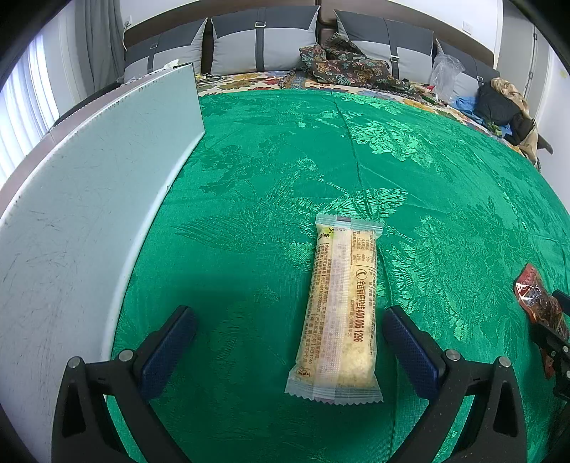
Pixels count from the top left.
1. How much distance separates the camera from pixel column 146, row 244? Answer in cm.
14.4 cm
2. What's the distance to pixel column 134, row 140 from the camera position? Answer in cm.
11.2 cm
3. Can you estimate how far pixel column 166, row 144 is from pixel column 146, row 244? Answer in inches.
3.4 in
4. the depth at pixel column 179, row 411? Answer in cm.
8.0 cm
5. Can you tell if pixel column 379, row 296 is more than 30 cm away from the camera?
No
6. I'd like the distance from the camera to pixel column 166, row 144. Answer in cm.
15.4 cm
